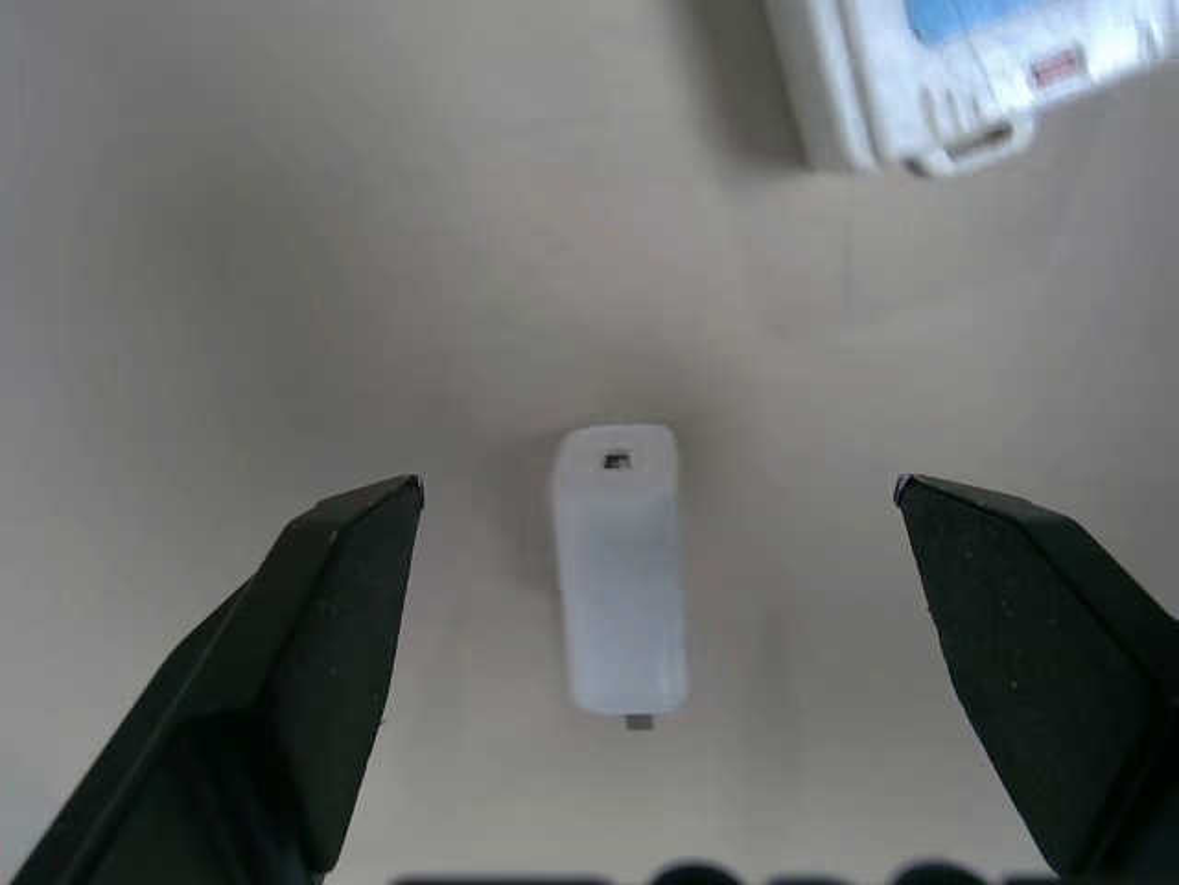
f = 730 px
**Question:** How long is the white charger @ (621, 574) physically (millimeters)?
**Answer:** 56 mm.

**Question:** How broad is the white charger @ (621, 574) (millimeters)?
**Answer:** 23 mm.

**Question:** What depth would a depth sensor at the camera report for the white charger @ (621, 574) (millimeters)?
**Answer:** 132 mm.

